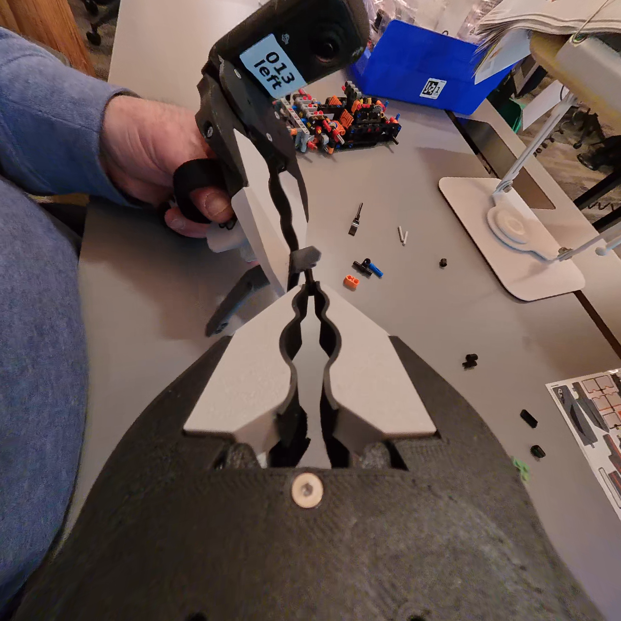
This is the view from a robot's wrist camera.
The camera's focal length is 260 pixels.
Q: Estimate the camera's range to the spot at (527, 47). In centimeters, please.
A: 37.9 centimeters
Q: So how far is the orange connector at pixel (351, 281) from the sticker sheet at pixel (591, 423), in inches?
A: 11.5 inches
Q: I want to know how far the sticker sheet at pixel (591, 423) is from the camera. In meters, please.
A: 0.273 meters
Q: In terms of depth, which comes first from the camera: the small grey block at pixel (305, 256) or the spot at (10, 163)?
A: the small grey block at pixel (305, 256)
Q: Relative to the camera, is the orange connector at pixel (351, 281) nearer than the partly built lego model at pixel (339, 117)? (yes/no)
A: yes
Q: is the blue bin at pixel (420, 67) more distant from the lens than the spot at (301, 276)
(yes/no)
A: yes
